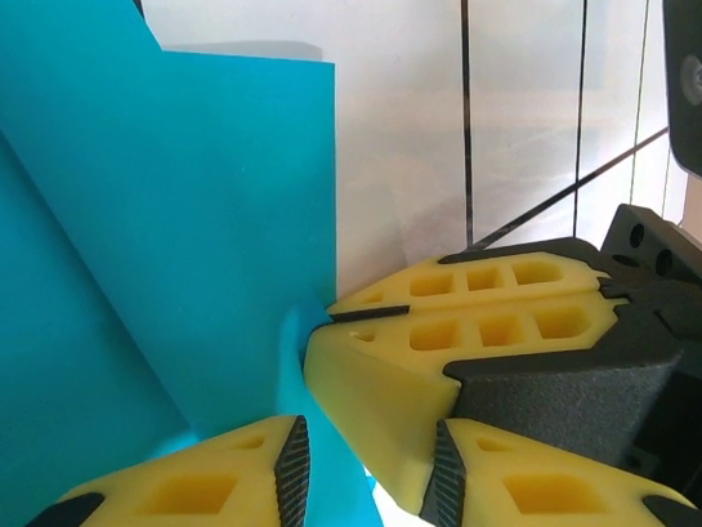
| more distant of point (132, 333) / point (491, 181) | Point (491, 181). |
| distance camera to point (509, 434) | 3 in. |
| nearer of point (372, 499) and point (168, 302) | Point (168, 302). |
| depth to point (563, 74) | 8 in. |
